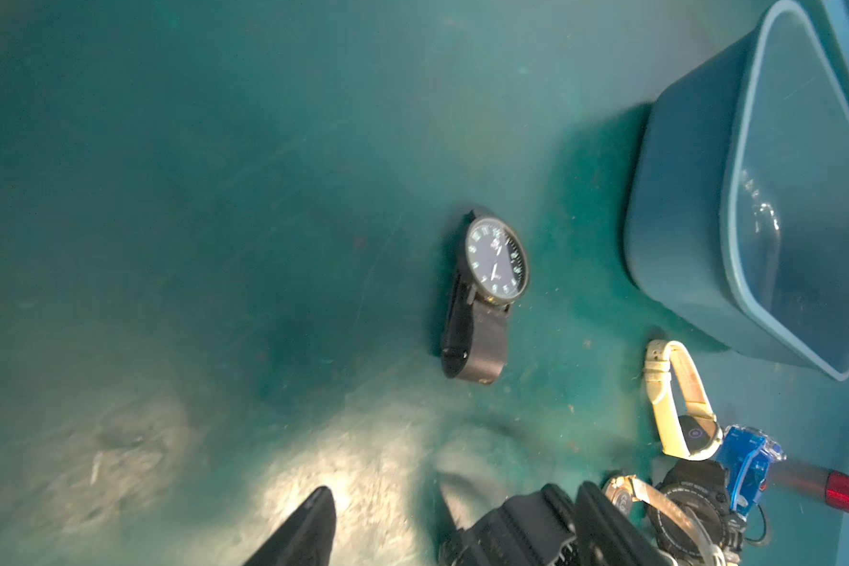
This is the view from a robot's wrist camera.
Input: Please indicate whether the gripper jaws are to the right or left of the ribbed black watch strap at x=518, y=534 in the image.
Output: left
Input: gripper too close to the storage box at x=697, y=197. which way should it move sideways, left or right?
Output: left
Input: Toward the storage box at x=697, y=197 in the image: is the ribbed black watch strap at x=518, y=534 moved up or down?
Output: up
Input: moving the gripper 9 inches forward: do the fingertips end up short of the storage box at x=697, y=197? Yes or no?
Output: no
